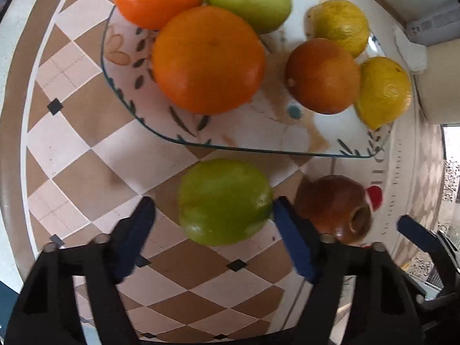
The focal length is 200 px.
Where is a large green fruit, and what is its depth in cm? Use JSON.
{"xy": [225, 198], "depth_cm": 9.5}
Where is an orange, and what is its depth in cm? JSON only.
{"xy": [207, 54], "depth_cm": 8.2}
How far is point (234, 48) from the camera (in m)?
0.09
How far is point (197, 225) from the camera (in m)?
0.09
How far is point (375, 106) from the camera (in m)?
0.12
